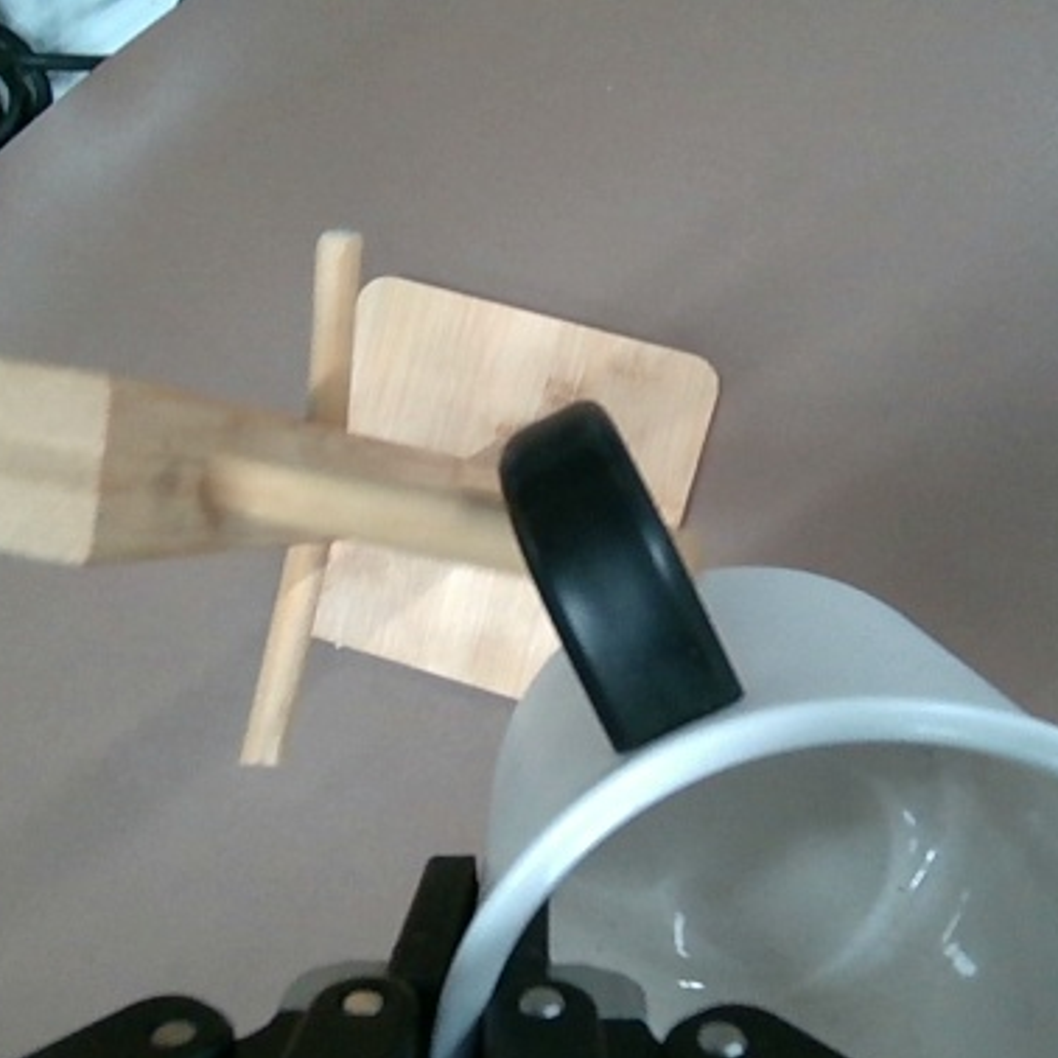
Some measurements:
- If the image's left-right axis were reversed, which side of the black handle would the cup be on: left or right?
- Left.
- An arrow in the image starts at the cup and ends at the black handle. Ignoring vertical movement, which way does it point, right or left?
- Left.
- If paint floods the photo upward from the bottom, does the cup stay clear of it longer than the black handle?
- No.
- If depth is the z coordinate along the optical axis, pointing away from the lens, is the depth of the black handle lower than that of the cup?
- Yes.
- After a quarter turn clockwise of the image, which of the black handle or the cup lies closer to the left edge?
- The cup.
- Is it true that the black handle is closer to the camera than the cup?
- Yes.
